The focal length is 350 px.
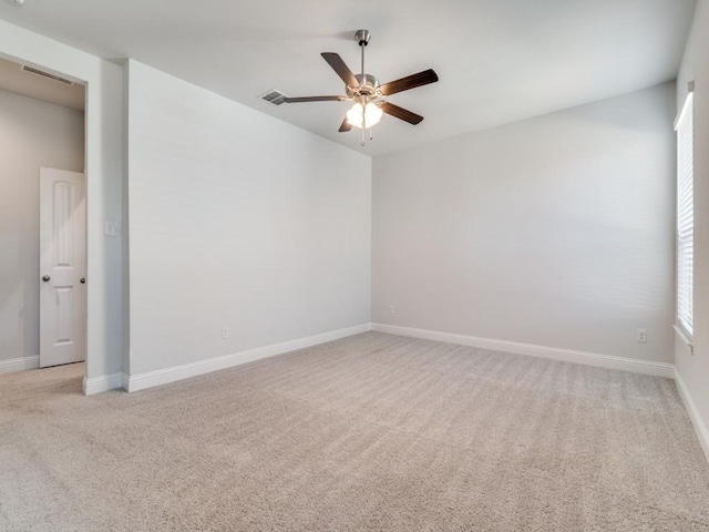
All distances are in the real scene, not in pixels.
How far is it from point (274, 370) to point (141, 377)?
1.13 m

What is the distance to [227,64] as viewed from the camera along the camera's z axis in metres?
2.95

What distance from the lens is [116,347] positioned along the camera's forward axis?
298 centimetres

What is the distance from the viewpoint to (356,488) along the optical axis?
1687 millimetres

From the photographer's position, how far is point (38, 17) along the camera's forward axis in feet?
7.84

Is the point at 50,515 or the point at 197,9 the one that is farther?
the point at 197,9

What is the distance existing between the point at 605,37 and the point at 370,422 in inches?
126

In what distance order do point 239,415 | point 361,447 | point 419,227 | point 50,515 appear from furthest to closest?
1. point 419,227
2. point 239,415
3. point 361,447
4. point 50,515

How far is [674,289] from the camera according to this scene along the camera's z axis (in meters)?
3.25

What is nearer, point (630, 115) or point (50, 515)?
point (50, 515)

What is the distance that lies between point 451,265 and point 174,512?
3912 millimetres

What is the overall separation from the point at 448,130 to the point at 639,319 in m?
2.87

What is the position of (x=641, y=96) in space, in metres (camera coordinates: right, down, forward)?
(2.74, -1.61, 3.38)

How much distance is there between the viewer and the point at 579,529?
143 centimetres

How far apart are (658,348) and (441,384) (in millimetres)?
2115

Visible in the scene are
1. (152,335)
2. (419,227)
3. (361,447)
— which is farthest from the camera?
(419,227)

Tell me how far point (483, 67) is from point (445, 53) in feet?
1.31

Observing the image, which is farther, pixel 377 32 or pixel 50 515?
pixel 377 32

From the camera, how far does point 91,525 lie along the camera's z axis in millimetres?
1441

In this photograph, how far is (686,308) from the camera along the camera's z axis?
2822 mm

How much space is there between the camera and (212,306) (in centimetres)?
348

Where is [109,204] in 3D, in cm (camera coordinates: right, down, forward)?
(-202, -51, 292)

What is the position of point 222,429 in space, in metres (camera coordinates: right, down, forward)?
(-0.84, 1.04, 2.26)
